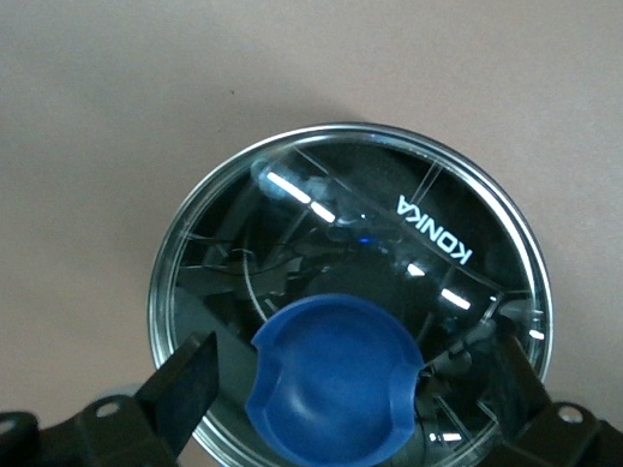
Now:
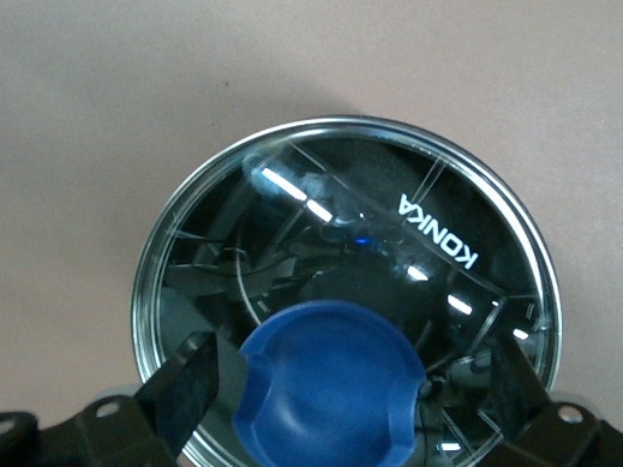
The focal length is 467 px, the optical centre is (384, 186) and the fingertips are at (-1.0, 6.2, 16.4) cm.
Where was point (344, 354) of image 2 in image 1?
[348, 345]
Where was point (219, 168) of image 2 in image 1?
[228, 173]
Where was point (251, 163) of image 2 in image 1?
[258, 168]
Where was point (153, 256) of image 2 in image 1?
[166, 258]
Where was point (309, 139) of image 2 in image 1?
[312, 145]
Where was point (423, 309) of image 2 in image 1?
[422, 302]
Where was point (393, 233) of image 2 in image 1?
[392, 232]
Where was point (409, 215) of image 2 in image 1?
[408, 215]
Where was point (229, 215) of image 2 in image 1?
[237, 217]
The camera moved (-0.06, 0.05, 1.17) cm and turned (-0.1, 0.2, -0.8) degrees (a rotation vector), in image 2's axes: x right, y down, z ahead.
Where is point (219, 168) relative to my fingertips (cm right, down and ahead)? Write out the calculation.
Same point in image 1: (228, 173)
Lens distortion: small
With the camera's turn undone = (228, 173) rotated by (0.1, -0.2, 0.8) degrees = (226, 170)
Disparity in x = 226 - 219 = 7 px, too small to triangulate
Depth by eye: about 17.8 cm
Right of the camera = (x - centre x) * depth / focal length = (219 - 384) * 17.8 / 467 = -6.3 cm
Down from the camera = (y - centre y) * depth / focal length = (168 - 186) * 17.8 / 467 = -0.7 cm
From the fingertips = (right, down, depth) - fingertips = (-6.3, -0.7, 17.8) - (-1.0, 6.2, 16.4) = (-5.3, -6.9, 1.4) cm
Would the fingertips close on that exact spot? no
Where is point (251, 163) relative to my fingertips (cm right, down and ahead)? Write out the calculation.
Same point in image 1: (258, 168)
Lens distortion: small
With the camera's turn undone = (258, 168) rotated by (0.1, -0.2, 0.8) degrees = (257, 165)
Disparity in x = 257 - 251 = 6 px, too small to triangulate
Depth by eye: about 18.1 cm
Right of the camera = (x - centre x) * depth / focal length = (251 - 384) * 18.1 / 467 = -5.2 cm
Down from the camera = (y - centre y) * depth / focal length = (163 - 186) * 18.1 / 467 = -0.9 cm
From the fingertips = (right, down, depth) - fingertips = (-5.2, -0.9, 18.1) - (-1.0, 6.2, 16.4) = (-4.2, -7.1, 1.7) cm
Would the fingertips close on that exact spot? no
